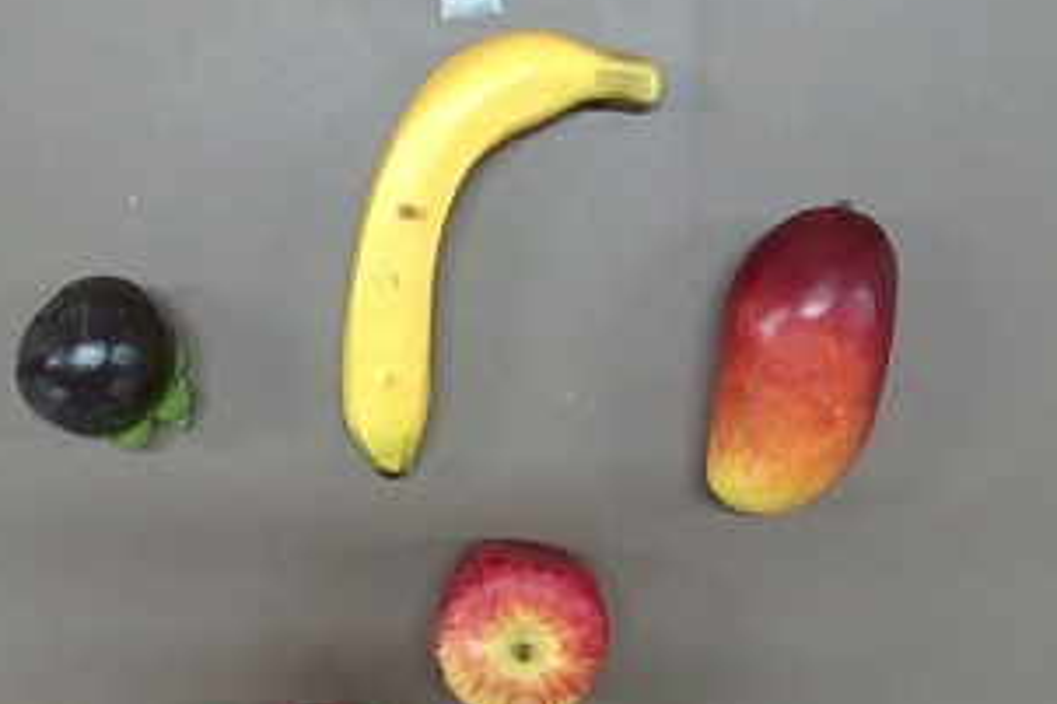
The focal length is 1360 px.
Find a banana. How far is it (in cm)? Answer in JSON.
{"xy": [523, 78], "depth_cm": 51.5}
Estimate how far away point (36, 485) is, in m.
0.57
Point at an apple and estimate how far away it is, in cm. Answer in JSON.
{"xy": [523, 632], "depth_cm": 50.2}
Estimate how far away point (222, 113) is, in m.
0.55
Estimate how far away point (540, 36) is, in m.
0.52
